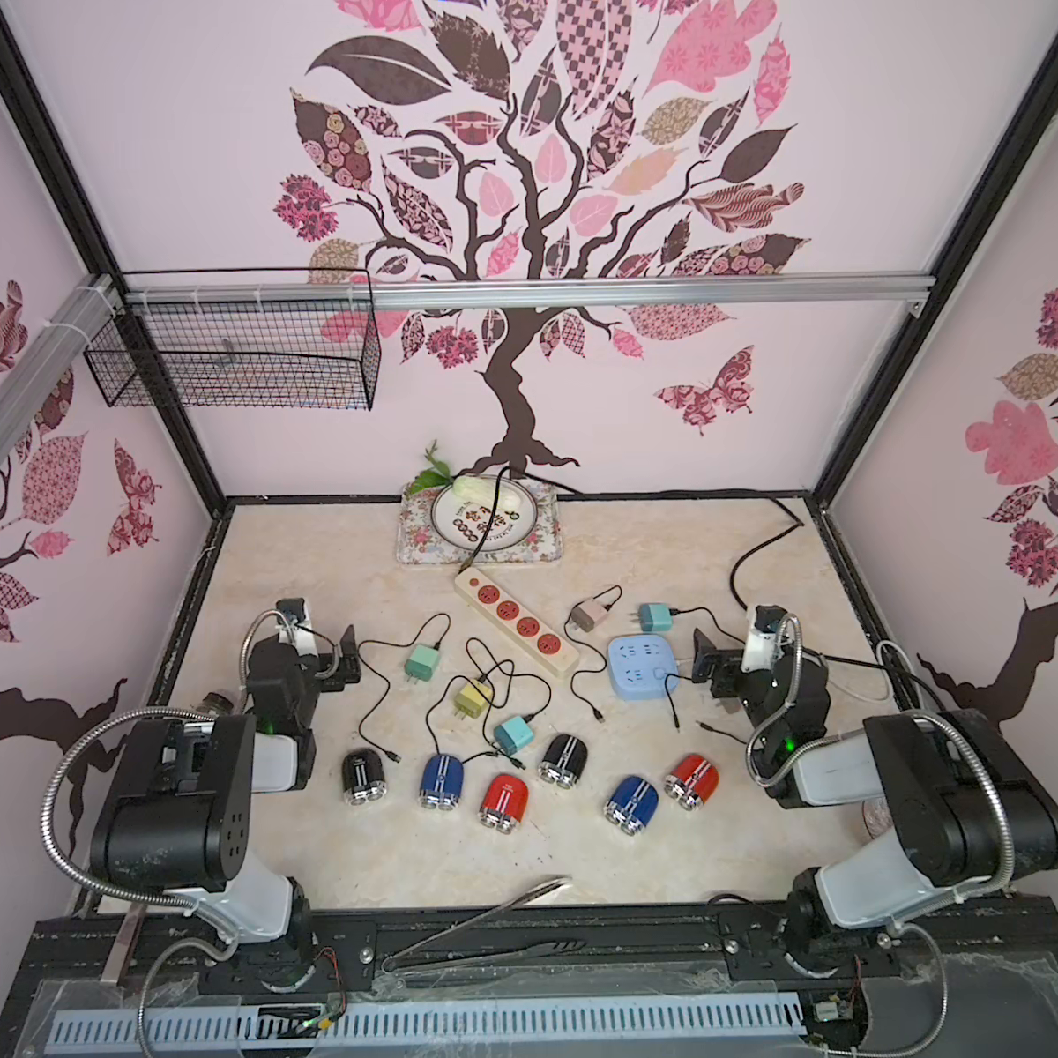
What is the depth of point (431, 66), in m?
0.744
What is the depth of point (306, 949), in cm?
67.7
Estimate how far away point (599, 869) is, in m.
0.817
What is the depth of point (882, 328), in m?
1.041
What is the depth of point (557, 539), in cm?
115.7
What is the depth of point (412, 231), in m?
0.891
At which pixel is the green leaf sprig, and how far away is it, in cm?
(439, 476), 121.1 cm
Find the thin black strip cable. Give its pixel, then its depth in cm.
(562, 493), 125.2 cm
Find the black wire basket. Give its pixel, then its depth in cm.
(221, 339), 95.6 cm
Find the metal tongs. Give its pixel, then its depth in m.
(526, 896), 0.789 m
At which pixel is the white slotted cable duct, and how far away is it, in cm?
(642, 1013), 71.9 cm
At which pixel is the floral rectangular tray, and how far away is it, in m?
(418, 541), 1.159 m
